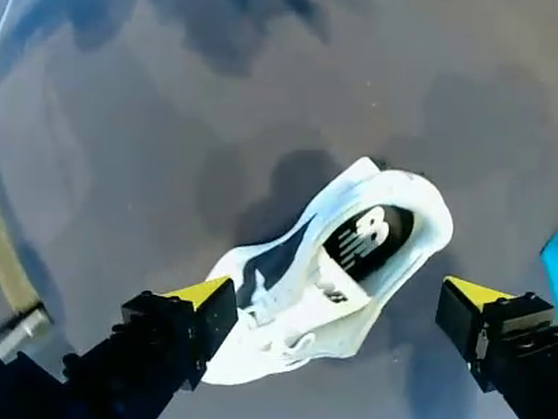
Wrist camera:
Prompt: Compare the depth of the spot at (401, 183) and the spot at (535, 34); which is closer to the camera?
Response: spot at (401, 183)

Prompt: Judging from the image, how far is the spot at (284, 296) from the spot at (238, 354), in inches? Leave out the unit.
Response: 3.2

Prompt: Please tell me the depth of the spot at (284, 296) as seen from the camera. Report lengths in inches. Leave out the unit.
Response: 7.3

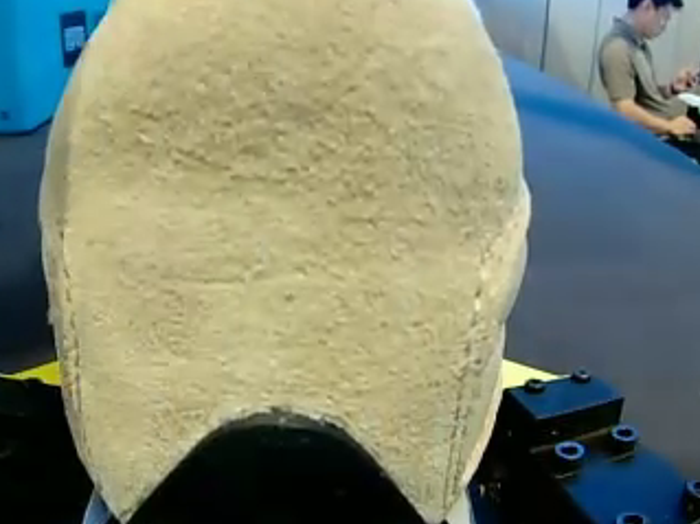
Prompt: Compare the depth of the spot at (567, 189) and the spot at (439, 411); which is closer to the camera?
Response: spot at (439, 411)

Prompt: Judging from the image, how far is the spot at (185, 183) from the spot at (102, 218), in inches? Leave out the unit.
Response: 0.5

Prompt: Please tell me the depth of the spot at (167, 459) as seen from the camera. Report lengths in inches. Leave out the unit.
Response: 2.1

